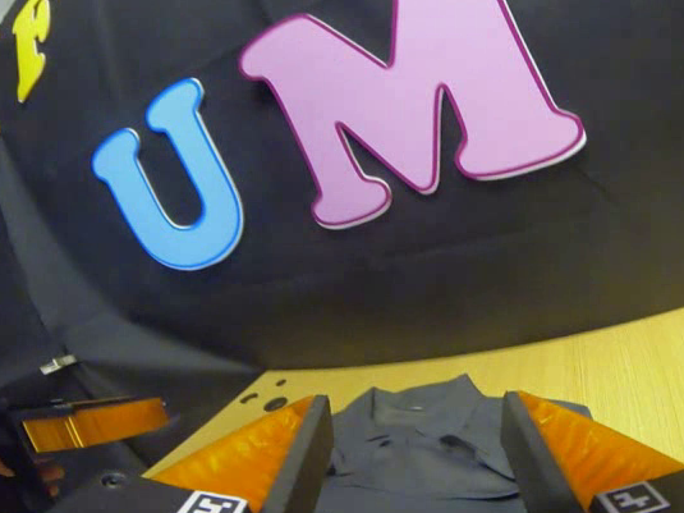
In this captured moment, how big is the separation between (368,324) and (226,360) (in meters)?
0.402

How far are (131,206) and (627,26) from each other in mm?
805

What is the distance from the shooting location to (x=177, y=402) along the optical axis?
0.925m

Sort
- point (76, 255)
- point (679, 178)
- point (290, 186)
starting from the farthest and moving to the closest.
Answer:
point (76, 255) → point (290, 186) → point (679, 178)

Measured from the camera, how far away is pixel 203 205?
627 mm

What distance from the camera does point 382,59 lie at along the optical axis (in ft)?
1.361

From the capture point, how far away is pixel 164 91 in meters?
0.557

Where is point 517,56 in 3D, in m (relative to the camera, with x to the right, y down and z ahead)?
(0.180, -0.240, 0.358)

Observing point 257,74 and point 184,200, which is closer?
point 257,74

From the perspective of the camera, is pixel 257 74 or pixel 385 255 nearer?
pixel 257 74

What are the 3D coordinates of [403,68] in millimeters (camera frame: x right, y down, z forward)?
(63, -238, 412)

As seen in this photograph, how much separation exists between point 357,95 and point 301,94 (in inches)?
2.99

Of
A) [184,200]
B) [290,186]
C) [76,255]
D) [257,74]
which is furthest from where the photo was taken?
[76,255]

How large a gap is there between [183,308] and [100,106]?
0.466 m

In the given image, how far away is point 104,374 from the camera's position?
90.7 cm

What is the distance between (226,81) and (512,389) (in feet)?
2.087

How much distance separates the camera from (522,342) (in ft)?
1.967

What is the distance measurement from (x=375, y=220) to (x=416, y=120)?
163mm

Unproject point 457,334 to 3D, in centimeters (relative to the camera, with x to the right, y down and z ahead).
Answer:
(18.1, 14.5, 63.1)

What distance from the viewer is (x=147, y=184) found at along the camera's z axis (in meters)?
0.647

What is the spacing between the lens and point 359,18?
39.8 cm

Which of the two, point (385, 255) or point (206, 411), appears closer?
point (385, 255)

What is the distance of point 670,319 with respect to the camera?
45.9 cm
